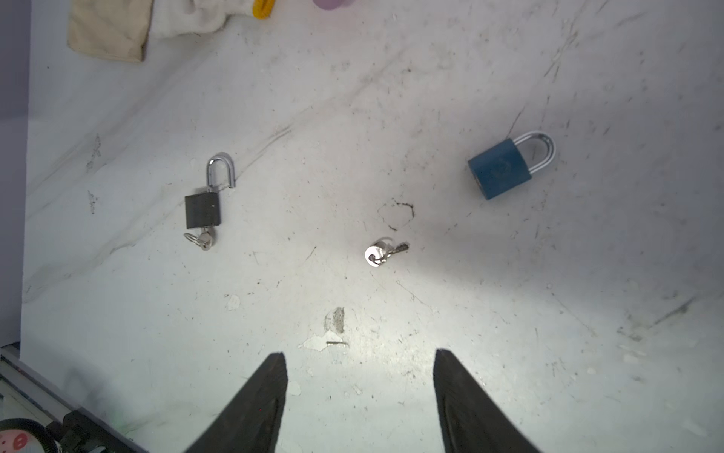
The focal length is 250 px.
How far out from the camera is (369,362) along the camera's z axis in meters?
0.181

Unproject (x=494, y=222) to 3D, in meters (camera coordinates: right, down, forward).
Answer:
(0.082, 0.002, 0.153)

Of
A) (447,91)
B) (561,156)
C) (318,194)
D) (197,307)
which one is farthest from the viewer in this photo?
(197,307)

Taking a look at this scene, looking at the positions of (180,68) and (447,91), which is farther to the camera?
(180,68)

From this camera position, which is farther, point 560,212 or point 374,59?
point 374,59

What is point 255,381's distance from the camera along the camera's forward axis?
77 mm

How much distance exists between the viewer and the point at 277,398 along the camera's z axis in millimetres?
85

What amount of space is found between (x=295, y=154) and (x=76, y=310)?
364 mm

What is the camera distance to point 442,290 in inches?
6.42

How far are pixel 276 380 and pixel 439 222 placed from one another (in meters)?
0.122

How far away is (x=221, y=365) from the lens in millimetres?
231

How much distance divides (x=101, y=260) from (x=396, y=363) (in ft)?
1.167

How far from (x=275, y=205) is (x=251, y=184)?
0.100 ft

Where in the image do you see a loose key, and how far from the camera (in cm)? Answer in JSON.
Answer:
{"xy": [378, 253], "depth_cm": 17.8}

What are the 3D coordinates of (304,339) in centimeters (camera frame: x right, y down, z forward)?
(-4.2, 8.8, 20.0)

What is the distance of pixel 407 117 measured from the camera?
171 millimetres

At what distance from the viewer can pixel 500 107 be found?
15.1 centimetres

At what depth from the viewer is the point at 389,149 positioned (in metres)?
0.175
